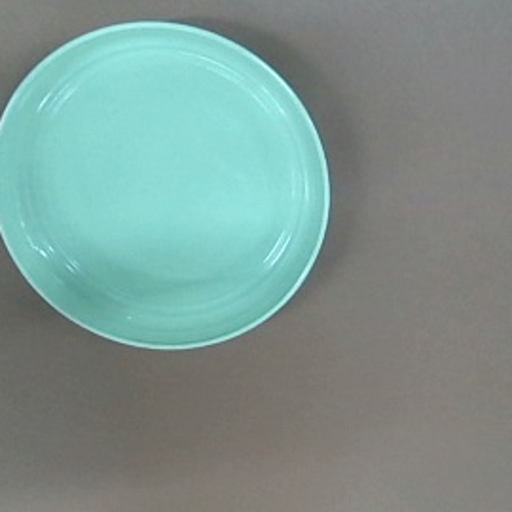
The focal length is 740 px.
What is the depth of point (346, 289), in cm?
47.9
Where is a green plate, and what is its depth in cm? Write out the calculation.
Position in the image: (162, 177)
Endpoints: (160, 23), (160, 347)
Span in the image = 347 - 23 = 324 px
True span ≈ 19.6 cm
Depth = focal length × true span / span in the image = 740 × 19.6 / 324 = 44.8 cm
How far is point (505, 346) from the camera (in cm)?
49.6
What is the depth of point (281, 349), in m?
0.497
